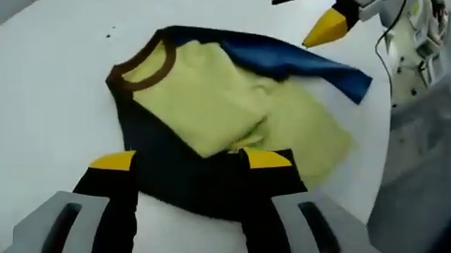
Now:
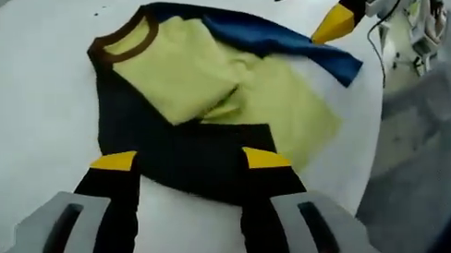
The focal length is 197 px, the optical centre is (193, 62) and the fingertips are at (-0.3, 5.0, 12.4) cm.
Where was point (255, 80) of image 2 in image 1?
[275, 106]
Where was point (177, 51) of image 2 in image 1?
[198, 78]
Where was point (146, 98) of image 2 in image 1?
[173, 131]
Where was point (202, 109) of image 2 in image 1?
[231, 141]
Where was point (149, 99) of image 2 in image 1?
[176, 132]
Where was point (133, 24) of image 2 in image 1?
[150, 49]
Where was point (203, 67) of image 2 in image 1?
[229, 98]
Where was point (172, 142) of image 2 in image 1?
[194, 169]
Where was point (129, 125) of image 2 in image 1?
[154, 155]
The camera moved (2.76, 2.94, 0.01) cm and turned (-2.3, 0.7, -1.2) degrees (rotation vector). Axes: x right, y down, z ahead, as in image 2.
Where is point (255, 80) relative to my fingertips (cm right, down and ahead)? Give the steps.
In image 1: (275, 106)
Lens distortion: too large to triangulate
Depth ≈ 26.7 cm
Right of the camera ≈ 8.8 cm
Down from the camera ≈ 2.6 cm
Offset = (right, down, depth) - fingertips = (8.8, 2.6, 26.7) - (-0.3, 5.0, 12.4) = (9.1, -2.4, 14.3) cm
Between the fingers? no
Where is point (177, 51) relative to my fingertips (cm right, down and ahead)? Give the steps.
In image 1: (198, 78)
Lens distortion: small
Corrected for the turn = (198, 78) rotated by (2.3, -0.7, 1.2) degrees = (195, 70)
Disparity in y = 70 - 51 = 19 px
Pixels from centre = 70 - 62 = 8 px
Depth = (focal length · move down - pixels from centre · move ahead) / disparity = (197 · 2.94 - 8 · 0.01) / 19 = (579.18 - 0.08) / 19 = 579.1 / 19 = 30.5 cm
Right of the camera = (x - centre x) · depth / focal length = (177 - 193) · 30.5 / 197 = -2.5 cm
Down from the camera = (y - centre y) · depth / focal length = (51 - 62) · 30.5 / 197 = -1.7 cm
Offset = (right, down, depth) - fingertips = (-2.5, -1.7, 30.5) - (-0.3, 5.0, 12.4) = (-2.2, -6.7, 18.1) cm
Between the fingers? no
